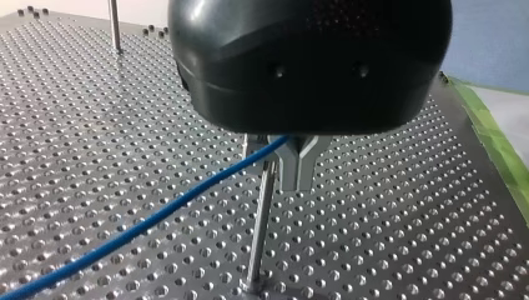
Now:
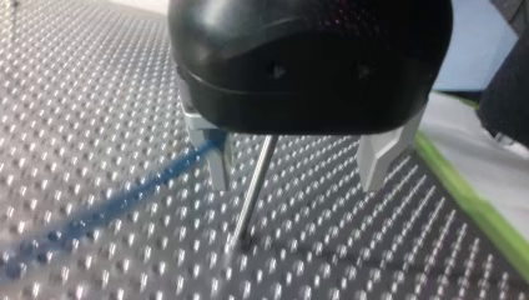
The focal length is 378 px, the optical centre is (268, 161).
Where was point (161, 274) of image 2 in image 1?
out of view
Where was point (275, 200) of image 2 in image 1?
[302, 242]
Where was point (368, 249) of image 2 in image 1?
out of view
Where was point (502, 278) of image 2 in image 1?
out of view
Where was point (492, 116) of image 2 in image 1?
out of view
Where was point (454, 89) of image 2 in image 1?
out of view
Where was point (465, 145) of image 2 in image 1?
out of view
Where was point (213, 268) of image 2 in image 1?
out of view
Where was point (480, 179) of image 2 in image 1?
out of view
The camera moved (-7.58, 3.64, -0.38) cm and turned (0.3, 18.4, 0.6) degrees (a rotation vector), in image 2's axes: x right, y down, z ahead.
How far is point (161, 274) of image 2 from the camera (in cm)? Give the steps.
Same point in image 1: out of view, so can't triangulate
Depth ≈ 21.9 cm
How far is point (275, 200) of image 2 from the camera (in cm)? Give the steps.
Same point in image 1: (302, 242)
Lens distortion: small
Corrected for the turn = (302, 242) rotated by (-0.3, -18.4, -0.6) degrees = (180, 246)
Parallax in x = 180 − 275 = -95 px
Pixels from centre = 180 − 268 = -88 px
Depth = (focal length × move right − pixels from centre × move ahead) / parallax = (378 × (-7.58) − (-88) × (-0.38)) / (-95) = (-2865.24 − 33.44) / (-95) = -2898.68 / (-95) = 30.5 cm
